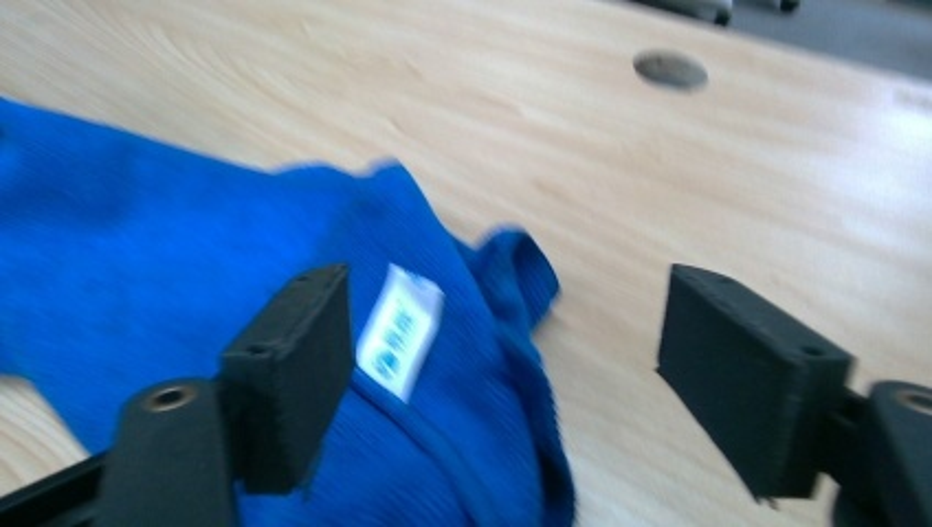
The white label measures 1.0 inches across.
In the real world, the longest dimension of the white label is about 1.7 inches.
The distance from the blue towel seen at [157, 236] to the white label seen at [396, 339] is 4.8 inches.
